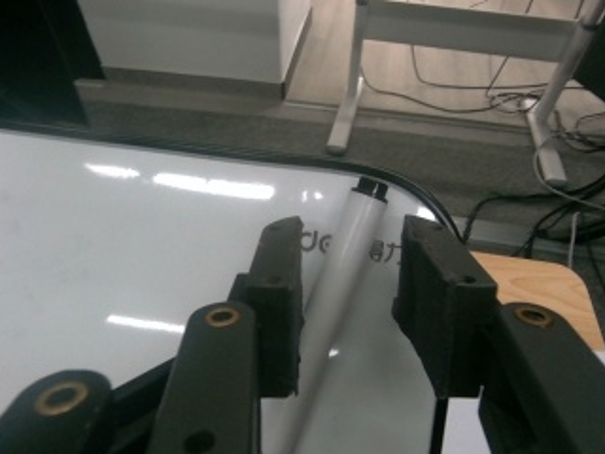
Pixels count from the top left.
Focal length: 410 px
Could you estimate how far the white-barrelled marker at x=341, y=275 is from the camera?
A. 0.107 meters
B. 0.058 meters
A.
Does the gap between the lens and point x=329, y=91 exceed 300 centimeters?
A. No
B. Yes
A.
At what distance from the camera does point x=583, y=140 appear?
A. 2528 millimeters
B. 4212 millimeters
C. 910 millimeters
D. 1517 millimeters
D.
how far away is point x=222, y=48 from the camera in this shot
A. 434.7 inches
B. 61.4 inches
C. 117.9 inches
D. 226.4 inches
B.
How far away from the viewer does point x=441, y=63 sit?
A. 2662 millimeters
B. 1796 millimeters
B.
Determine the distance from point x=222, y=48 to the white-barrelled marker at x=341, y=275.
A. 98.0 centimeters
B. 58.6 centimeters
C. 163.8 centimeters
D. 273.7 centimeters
C.
